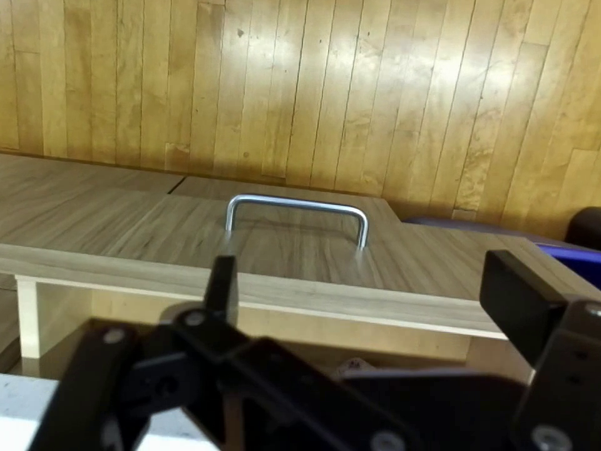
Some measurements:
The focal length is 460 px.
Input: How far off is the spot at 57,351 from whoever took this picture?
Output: 35.1 centimeters
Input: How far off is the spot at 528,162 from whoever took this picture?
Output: 112.0 centimeters
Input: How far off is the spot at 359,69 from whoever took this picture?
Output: 103.5 centimeters
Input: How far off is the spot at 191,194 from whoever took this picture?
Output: 86.1 centimeters
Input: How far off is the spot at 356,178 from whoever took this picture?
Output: 112.2 centimeters
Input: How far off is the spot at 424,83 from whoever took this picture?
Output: 105.1 centimeters
